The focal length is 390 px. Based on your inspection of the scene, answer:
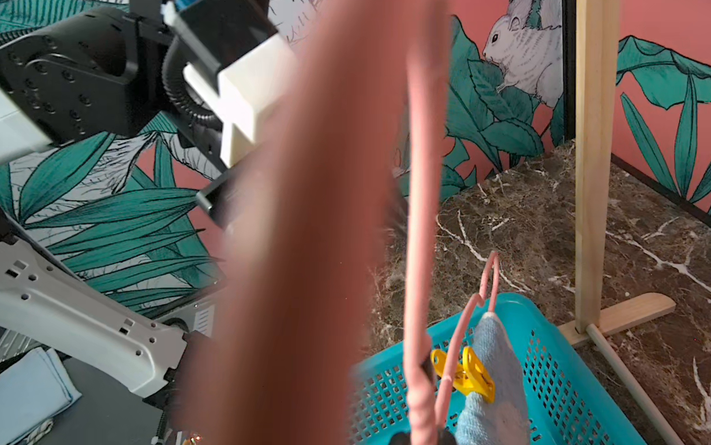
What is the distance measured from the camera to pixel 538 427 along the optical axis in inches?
15.86

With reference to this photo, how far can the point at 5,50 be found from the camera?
25.7cm

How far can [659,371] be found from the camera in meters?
0.392

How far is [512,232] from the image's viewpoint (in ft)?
2.074

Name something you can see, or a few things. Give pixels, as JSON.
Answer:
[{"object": "pink hanger", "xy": [309, 233]}]

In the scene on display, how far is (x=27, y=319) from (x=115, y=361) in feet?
0.278

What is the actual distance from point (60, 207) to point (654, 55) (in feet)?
3.172

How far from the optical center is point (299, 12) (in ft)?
1.985

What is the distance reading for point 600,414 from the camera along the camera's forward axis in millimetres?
304

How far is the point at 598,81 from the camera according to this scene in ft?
0.887

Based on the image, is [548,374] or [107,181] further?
[107,181]

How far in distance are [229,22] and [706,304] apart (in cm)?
57.6

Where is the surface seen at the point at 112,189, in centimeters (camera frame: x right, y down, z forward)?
(-38.9, -4.9, 70.8)

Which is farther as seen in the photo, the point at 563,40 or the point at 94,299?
the point at 563,40

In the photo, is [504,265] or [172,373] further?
[504,265]

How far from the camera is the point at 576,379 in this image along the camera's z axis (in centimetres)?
33.1

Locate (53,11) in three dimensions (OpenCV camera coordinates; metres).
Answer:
(-0.380, -0.252, 0.572)

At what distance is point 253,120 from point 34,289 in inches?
15.21
